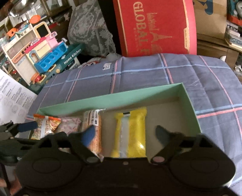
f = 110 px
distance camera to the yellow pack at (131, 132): 198 millimetres.
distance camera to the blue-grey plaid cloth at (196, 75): 272 millimetres.
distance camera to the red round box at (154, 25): 370 millimetres.
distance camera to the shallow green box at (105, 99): 230 millimetres.
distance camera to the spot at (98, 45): 813 millimetres.
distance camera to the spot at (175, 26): 342 millimetres.
